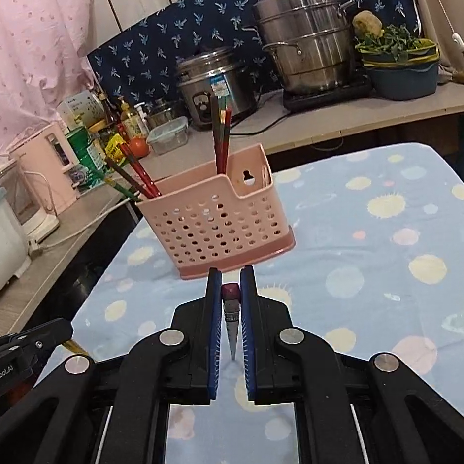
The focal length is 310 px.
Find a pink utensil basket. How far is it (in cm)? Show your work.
Location: (209, 219)
Edge pixels: (159, 239), (278, 195)
Apparent size = √((278 - 159)² + (239 - 195)²) = 127 px
Actual size ≈ 17.9 cm
Distance from the camera = focal length × actual size / apparent size = 310 × 17.9 / 127 = 43.7 cm
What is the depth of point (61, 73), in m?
1.08
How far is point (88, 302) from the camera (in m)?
0.49
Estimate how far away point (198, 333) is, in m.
0.08
